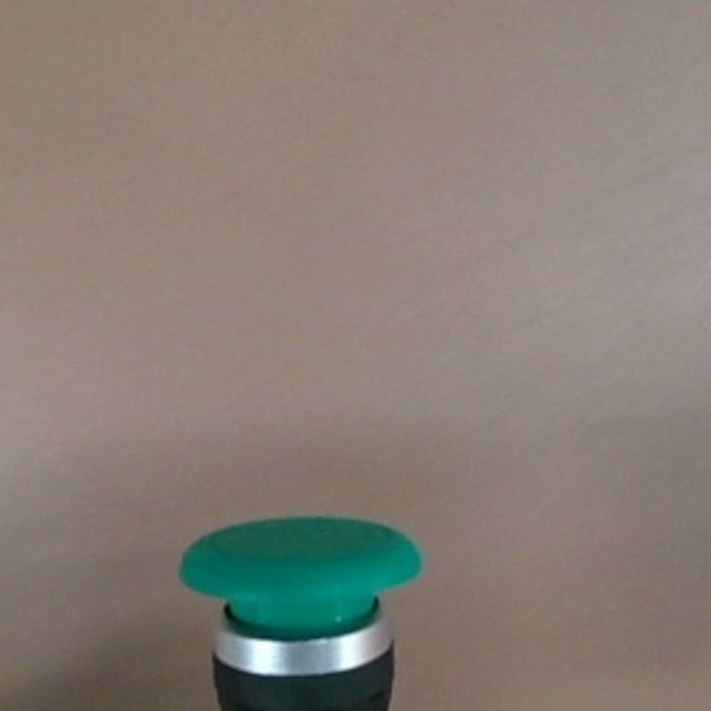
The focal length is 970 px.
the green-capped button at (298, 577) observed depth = 14.0 centimeters
